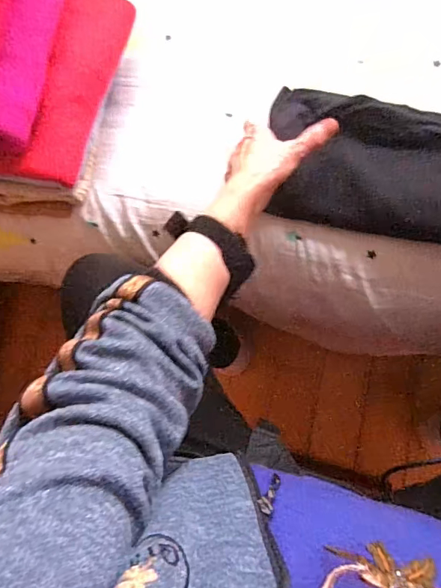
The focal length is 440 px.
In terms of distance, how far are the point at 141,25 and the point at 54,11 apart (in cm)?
12.8

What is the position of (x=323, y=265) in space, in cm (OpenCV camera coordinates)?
(12.1, -3.3, 50.6)

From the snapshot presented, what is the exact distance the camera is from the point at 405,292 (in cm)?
49.6

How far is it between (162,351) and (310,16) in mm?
509

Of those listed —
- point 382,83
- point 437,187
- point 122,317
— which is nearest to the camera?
point 122,317

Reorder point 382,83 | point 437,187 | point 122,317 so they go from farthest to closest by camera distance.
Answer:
point 382,83 > point 437,187 > point 122,317

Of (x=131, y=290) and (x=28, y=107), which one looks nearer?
(x=131, y=290)

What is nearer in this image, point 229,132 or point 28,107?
point 28,107

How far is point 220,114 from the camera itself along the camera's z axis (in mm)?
565

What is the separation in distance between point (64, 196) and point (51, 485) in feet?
1.383

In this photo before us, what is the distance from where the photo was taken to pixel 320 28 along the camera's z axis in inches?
22.15

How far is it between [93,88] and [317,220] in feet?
1.018

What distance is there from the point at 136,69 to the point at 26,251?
29.5cm

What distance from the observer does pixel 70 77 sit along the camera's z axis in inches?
20.43

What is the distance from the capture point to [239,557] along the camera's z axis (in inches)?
9.08

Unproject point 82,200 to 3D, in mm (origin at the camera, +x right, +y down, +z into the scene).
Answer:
(-175, -121, 576)

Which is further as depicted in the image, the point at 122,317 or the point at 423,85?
the point at 423,85

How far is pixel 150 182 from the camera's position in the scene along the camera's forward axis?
22.25 inches

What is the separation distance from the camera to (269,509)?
282 mm

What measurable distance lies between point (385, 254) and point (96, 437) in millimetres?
372

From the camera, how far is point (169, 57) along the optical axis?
1.934ft

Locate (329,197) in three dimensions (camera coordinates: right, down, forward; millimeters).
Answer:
(128, -113, 505)

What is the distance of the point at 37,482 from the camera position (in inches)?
8.65
